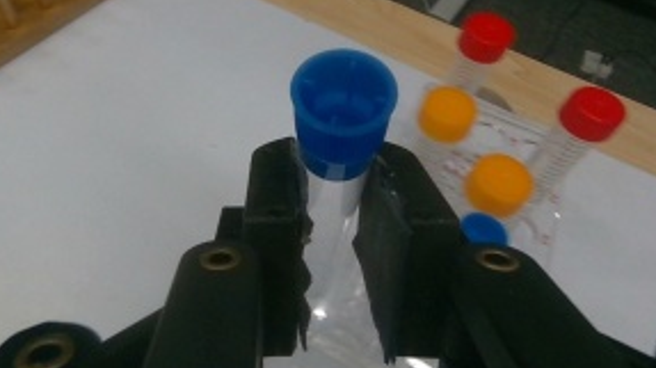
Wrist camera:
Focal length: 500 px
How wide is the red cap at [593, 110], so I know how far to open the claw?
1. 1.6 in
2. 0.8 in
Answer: 2
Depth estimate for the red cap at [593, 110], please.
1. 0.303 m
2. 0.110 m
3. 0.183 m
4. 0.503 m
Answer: 3
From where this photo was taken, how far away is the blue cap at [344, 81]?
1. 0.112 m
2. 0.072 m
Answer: 2
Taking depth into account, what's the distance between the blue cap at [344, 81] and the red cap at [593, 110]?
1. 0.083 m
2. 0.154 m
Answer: 2
